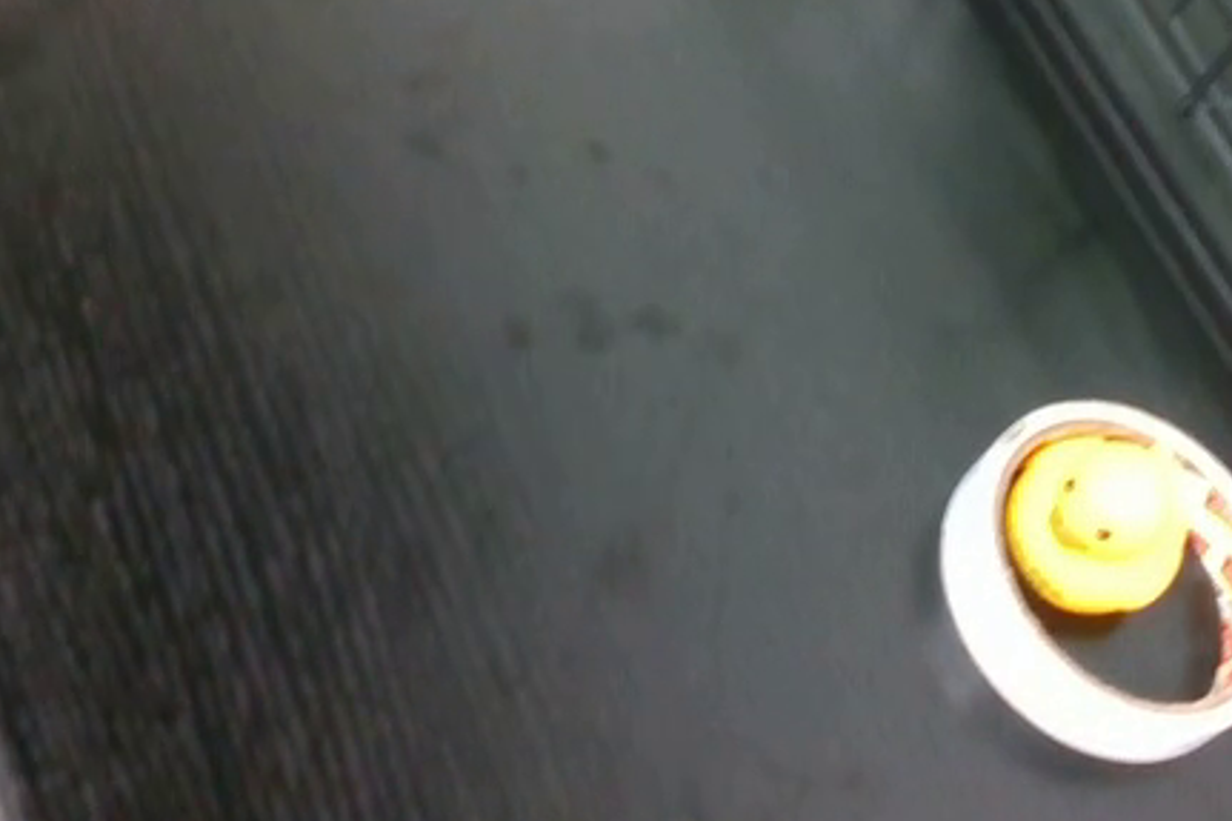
* **the yellow duck physical width:** 4.8 centimetres
* **measured distance the tape roll seen at <1073, 708> to the yellow duck seen at <1099, 527>:** 4.5 centimetres
* **depth to the tape roll:** 42.9 centimetres
